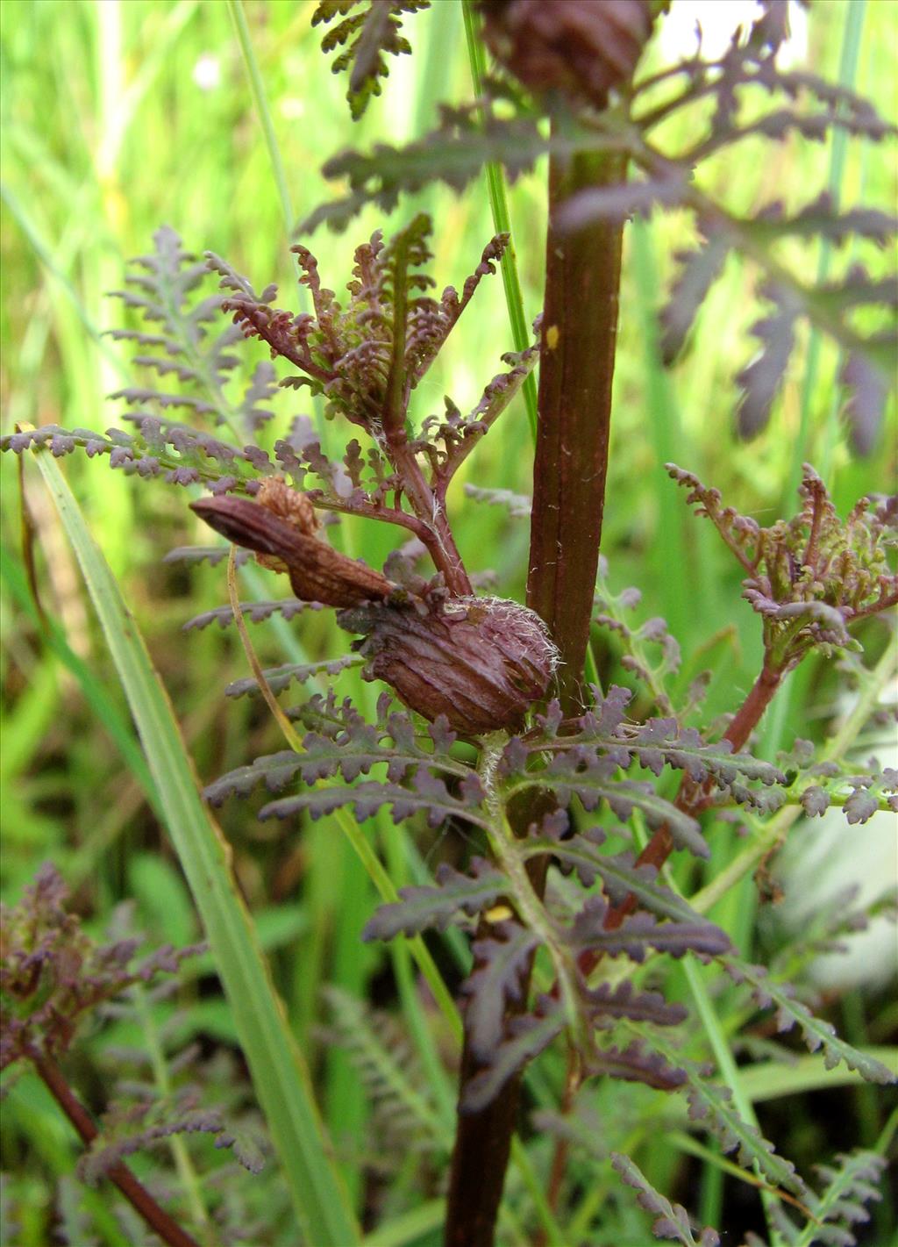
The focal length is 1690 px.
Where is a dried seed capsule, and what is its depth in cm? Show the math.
Location: (457, 657)
Endpoints: (340, 625), (550, 680)
Span in the image = √((550 - 340)² + (680 - 625)²) = 217 px
Physical span ≈ 1.3 cm
Distance from the camera = focal length · physical span / span in the image = 1690 · 1.3 / 217 = 10.1 cm
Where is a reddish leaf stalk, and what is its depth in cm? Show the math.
Location: (700, 793)
Endpoints: (580, 968), (780, 666)
Span in the image = √((780 - 580)² + (968 - 666)²) = 362 px
Physical span ≈ 2.4 cm
Distance from the camera = focal length · physical span / span in the image = 1690 · 2.4 / 362 = 11.2 cm
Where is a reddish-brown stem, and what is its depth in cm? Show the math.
Location: (427, 512)
Endpoints: (390, 428), (465, 596)
Span in the image = √((465 - 390)² + (596 - 428)²) = 184 px
Physical span ≈ 1.1 cm
Distance from the camera = focal length · physical span / span in the image = 1690 · 1.1 / 184 = 10.1 cm
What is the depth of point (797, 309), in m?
0.077
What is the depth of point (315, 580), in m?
0.097
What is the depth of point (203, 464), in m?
0.105
